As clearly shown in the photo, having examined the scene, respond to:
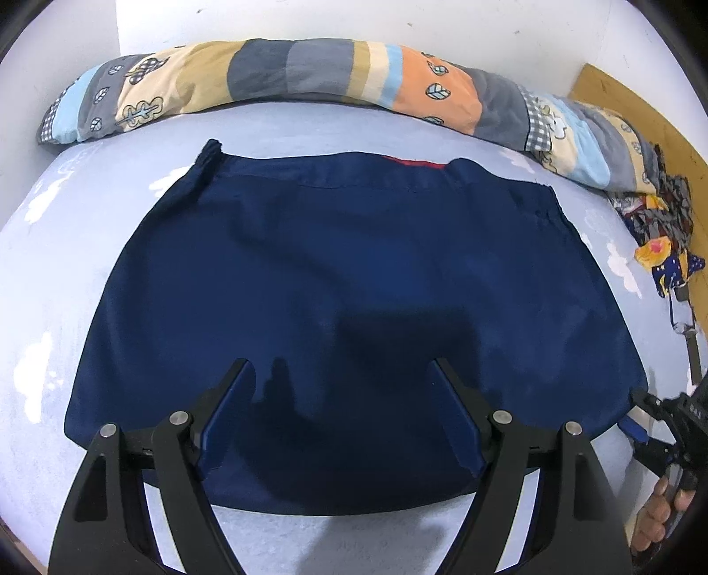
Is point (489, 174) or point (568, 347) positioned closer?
point (568, 347)

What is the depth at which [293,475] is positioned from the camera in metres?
0.120

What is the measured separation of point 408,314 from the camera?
0.575 feet

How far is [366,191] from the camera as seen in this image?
24.6cm

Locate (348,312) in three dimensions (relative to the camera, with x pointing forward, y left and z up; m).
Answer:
(0.173, -0.005, -0.014)

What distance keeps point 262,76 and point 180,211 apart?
1.100 ft

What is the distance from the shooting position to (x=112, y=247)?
0.716 ft

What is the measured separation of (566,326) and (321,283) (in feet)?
0.762

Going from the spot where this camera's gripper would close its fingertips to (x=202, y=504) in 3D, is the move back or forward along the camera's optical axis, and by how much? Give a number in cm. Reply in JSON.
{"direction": "back", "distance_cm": 8.9}

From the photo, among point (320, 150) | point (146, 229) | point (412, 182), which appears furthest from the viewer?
point (320, 150)

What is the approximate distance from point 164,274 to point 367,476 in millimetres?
195

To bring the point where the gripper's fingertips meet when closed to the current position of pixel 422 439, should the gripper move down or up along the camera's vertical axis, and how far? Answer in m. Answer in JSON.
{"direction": "down", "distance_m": 0.051}

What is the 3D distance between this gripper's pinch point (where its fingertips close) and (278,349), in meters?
0.044

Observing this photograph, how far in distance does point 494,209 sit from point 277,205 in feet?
0.669

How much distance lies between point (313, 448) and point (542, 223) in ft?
1.155

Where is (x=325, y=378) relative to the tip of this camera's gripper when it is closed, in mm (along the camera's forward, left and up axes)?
(19, 8, -15)

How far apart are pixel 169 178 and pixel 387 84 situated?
1.261ft

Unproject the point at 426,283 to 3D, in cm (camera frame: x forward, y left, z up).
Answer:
(18.8, -6.1, 0.5)

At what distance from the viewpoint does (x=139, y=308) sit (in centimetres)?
16.0

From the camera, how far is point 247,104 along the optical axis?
41.7 centimetres

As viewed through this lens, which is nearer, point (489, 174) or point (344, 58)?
point (489, 174)

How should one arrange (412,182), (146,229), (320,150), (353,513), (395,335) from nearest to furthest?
1. (353,513)
2. (395,335)
3. (146,229)
4. (412,182)
5. (320,150)

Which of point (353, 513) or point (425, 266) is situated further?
point (425, 266)

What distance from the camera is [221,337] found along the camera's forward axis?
15.8cm

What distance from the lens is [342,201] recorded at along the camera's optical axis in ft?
0.776

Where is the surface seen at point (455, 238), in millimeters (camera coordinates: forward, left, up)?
(209, -96, 43)

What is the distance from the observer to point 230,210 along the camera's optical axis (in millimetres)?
215
